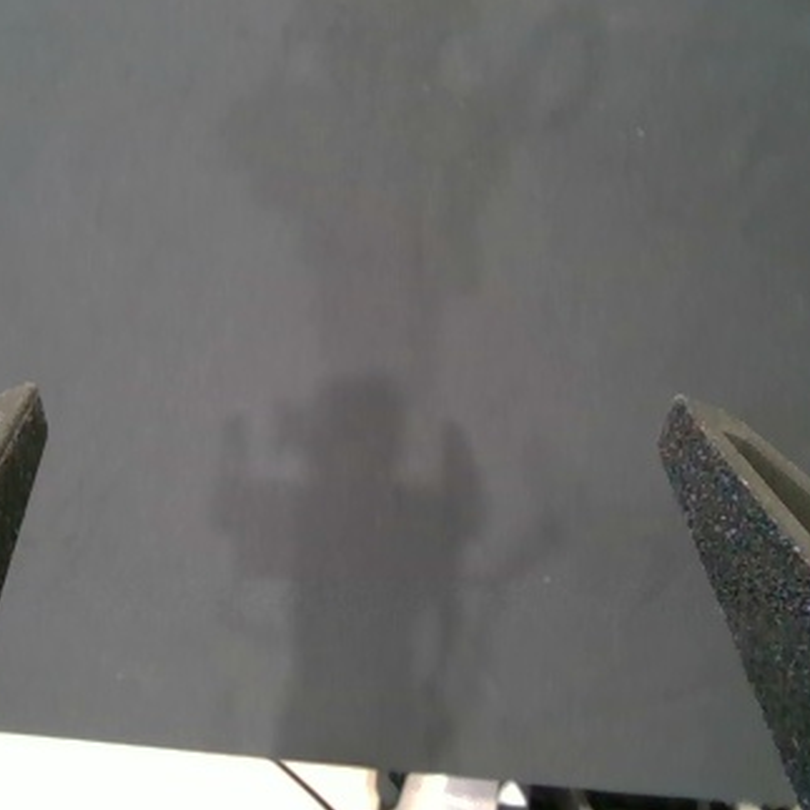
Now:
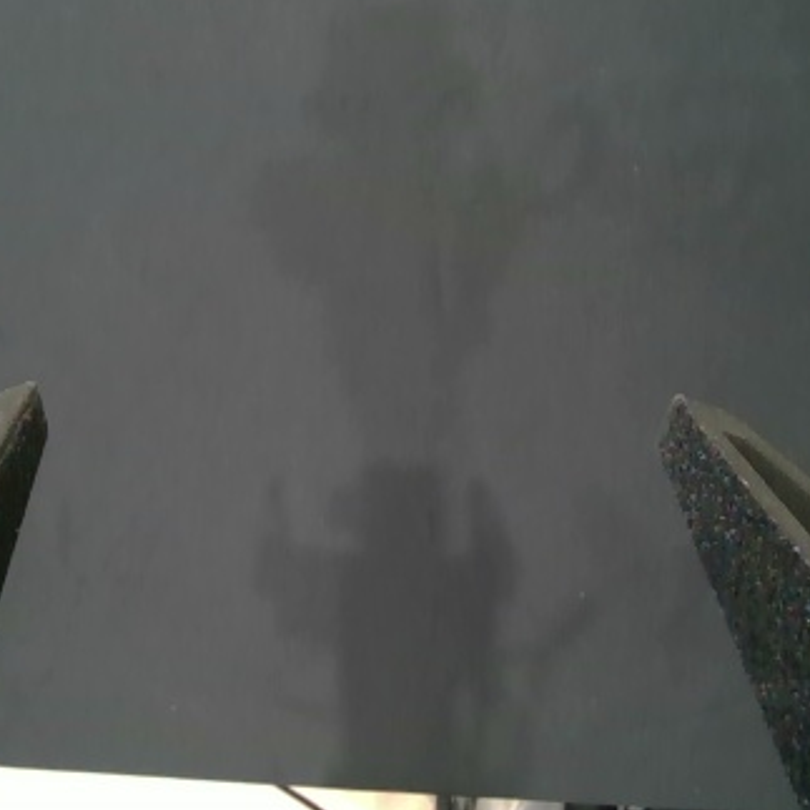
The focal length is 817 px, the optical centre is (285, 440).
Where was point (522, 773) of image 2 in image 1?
[474, 752]
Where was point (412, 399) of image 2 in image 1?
[386, 366]
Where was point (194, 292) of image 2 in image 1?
[158, 236]
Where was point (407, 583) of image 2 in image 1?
[369, 557]
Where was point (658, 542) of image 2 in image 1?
[629, 529]
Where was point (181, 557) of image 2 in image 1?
[134, 520]
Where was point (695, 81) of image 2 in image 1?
[713, 38]
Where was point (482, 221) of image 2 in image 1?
[474, 178]
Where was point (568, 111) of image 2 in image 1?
[574, 62]
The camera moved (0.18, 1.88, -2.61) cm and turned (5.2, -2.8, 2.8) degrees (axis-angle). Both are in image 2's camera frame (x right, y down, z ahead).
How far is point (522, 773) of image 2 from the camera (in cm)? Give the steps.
Same point in image 1: (474, 752)
Lens distortion: small
Corrected for the turn = (474, 752) rotated by (-5.2, 2.8, -2.8) degrees = (543, 834)
Shift in y = 834 - 773 = 61 px
Pixels from centre = 834 - 440 = 394 px
Depth = (focal length · move down - pixels from centre · move ahead) / shift = (817 · 1.88 - 394 · (-2.61)) / 61 = (1535.96 - (-1028.34)) / 61 = 2564.3 / 61 = 42.0 cm
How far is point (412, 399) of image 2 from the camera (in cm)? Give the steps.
Same point in image 1: (386, 366)
Lens distortion: small
Corrected for the turn = (386, 366) rotated by (-5.2, 2.8, -2.8) degrees = (424, 434)
Shift in y = 434 - 399 = 35 px
Pixels from centre = 434 - 440 = -6 px
Depth = (focal length · move down - pixels from centre · move ahead) / shift = (817 · 1.88 - (-6) · (-2.61)) / 35 = (1535.96 - 15.66) / 35 = 1520.3 / 35 = 43.4 cm
